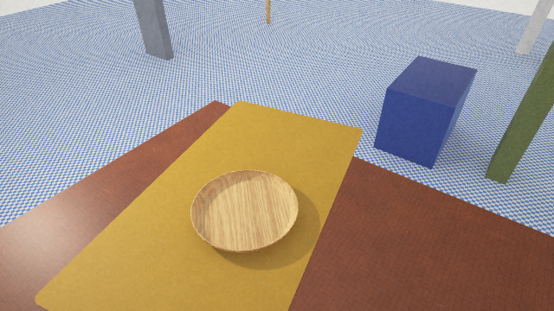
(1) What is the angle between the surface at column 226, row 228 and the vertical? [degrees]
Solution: Roughly 90 deg
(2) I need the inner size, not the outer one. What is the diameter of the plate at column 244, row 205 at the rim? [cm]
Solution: Roughly 18.2 cm
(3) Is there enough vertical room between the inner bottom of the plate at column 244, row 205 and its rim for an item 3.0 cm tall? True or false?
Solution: False
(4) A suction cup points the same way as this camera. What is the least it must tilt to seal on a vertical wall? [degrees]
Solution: Roughly 40 deg
